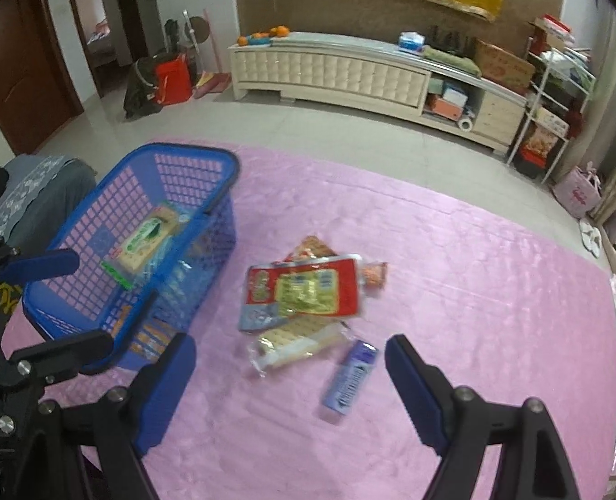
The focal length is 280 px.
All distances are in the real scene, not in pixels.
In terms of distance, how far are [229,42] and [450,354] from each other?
2132mm

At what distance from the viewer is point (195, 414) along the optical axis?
0.242 metres

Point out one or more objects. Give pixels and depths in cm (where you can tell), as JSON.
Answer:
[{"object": "clear cracker pack", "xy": [298, 346]}, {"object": "blue mesh basket", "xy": [216, 167]}, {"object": "pink tablecloth", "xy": [470, 280], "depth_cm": 34.7}, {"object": "green-and-cream cracker pack", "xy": [148, 237], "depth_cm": 31.4}, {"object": "small purple packet", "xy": [350, 380], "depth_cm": 25.4}, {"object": "cream TV cabinet", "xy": [334, 76], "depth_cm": 130.7}]

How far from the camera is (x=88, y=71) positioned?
1.692 meters

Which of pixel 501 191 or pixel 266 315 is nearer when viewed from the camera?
pixel 266 315

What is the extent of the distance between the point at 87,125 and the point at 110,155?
2.914 ft

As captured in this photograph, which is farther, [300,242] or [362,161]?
[362,161]

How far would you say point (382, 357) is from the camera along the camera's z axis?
28.7 centimetres

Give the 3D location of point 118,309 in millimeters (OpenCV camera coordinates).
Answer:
(-254, 79, 306)

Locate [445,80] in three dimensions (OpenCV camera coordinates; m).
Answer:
(0.752, -0.919, 1.161)

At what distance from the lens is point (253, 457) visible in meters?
0.220

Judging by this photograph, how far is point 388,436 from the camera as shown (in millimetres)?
235

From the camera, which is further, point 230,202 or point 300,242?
point 300,242

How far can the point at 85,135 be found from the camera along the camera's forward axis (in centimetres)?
151.1

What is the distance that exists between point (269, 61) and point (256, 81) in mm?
169

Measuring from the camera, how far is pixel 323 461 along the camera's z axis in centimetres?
22.0

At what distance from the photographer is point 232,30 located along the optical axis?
1423 millimetres

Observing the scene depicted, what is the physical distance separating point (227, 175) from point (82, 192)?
0.669 metres
